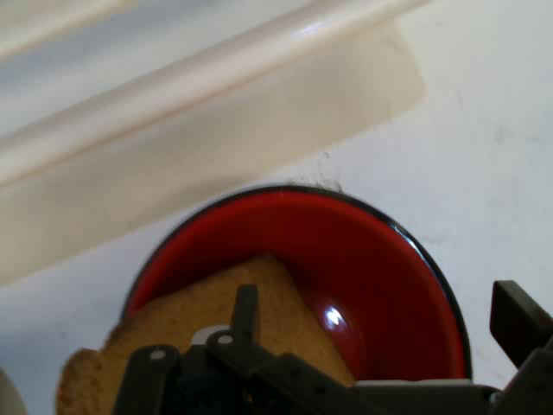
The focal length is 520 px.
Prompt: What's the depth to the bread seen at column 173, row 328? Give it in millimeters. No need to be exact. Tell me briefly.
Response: Depth: 223 millimetres.

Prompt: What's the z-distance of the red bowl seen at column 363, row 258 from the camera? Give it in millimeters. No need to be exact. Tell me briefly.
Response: About 270 millimetres from the camera.

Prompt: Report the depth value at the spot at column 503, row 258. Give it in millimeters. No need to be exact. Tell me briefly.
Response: 289 millimetres from the camera.

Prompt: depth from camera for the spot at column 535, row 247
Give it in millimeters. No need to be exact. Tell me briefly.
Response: Roughly 289 millimetres from the viewpoint.

